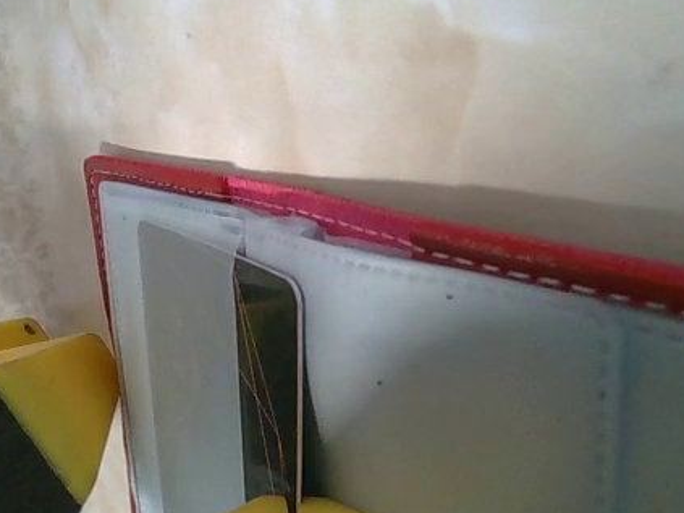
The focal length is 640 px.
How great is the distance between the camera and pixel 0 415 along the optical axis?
0.119 metres

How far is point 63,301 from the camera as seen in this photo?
19.4 cm

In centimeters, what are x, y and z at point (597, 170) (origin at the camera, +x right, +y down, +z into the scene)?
(2.2, -0.7, 5.7)

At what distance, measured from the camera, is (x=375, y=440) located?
82 millimetres

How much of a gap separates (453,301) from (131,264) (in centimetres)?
8.9

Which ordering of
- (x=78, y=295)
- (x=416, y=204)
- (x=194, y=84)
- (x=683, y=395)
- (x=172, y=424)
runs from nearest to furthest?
(x=683, y=395), (x=416, y=204), (x=194, y=84), (x=172, y=424), (x=78, y=295)

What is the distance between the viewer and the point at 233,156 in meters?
0.101

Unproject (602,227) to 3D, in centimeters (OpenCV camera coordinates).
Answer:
(2.3, -0.2, 5.8)

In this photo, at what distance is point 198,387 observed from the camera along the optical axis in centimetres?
12.0

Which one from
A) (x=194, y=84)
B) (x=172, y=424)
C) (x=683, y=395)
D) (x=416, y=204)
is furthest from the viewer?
(x=172, y=424)

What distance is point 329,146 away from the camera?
0.083 m

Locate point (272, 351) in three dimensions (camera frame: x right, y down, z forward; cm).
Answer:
(-1.1, 1.5, 9.6)

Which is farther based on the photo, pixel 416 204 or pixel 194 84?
pixel 194 84

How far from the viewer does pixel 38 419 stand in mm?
124

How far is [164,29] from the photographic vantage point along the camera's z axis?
110 mm

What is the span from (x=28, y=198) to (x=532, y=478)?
18.7 centimetres

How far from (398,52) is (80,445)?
10.7 centimetres

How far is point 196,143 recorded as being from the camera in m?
0.109

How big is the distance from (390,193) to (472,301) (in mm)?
17

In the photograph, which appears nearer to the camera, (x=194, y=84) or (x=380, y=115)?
(x=380, y=115)

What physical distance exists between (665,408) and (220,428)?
79mm

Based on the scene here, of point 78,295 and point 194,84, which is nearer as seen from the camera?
point 194,84

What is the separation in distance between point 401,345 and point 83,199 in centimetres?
11.5
